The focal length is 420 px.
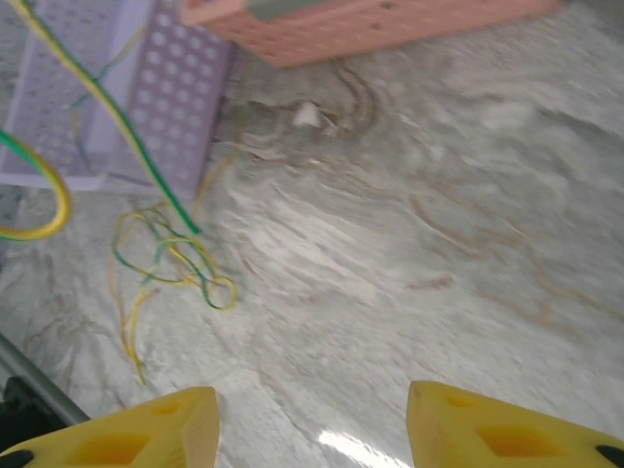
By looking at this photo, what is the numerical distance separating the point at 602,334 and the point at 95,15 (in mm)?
571

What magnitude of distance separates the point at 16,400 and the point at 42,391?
0.060m

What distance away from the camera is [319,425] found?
241 mm

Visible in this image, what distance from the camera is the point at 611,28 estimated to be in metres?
0.192

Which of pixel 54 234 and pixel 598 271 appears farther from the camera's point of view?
pixel 54 234

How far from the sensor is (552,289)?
18.5 centimetres

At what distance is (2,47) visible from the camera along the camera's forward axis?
2.070 feet

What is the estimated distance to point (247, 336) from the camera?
28.9 centimetres

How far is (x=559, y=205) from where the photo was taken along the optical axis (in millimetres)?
190

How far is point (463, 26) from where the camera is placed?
9.07 inches

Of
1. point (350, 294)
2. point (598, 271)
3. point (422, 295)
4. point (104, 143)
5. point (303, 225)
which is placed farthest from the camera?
point (104, 143)

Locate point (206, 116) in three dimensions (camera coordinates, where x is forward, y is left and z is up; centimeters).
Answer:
(34.7, 8.7, 9.7)

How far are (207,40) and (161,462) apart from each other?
342 mm

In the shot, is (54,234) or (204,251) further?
(54,234)

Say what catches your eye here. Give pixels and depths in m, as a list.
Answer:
- marble table (414, 255): 0.227 m

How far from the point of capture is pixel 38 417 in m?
0.426

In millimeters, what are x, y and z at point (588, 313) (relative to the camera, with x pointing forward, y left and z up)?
(175, -115, -33)

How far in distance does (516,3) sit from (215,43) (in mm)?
232
